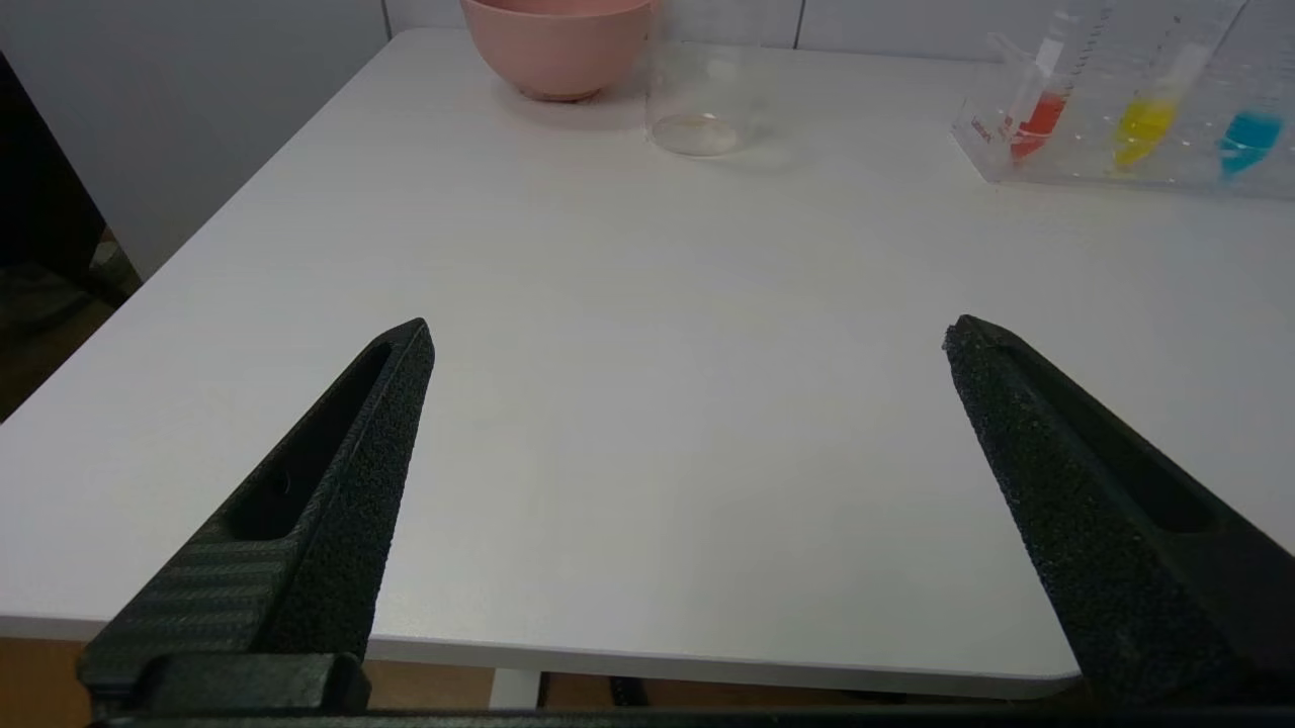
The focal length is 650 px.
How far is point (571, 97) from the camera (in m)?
0.514
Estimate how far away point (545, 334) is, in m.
0.321
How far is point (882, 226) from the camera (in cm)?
40.3
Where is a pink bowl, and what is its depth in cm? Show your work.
Location: (559, 47)
Opposite edges: (479, 50), (640, 50)
Apparent size = 640 - 479 = 161 px
Actual size ≈ 12.1 cm
Depth = focal length * actual size / apparent size = 650 * 12.1 / 161 = 48.9 cm
